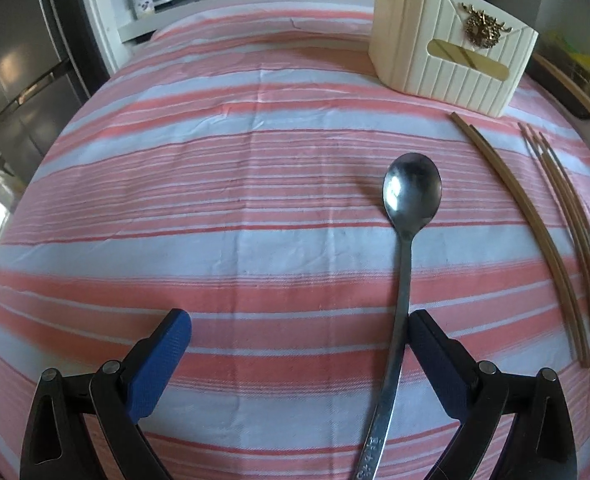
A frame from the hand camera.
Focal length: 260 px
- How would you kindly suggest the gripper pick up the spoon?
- Grasp it gently by the handle.
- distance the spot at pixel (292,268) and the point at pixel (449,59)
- 232 millimetres
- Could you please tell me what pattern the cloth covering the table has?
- Stripes in red, pink and pale blue.
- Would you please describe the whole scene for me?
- A metal spoon lies near the middle of a striped cloth, between the two dark jaws of a gripper. Thin brown sticks rest on the right, and a cream ribbed container with a small metallic decoration stands at the top right.
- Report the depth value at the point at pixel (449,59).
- 160 millimetres
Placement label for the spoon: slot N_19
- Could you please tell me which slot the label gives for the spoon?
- The label gives slot N_19 for the spoon.
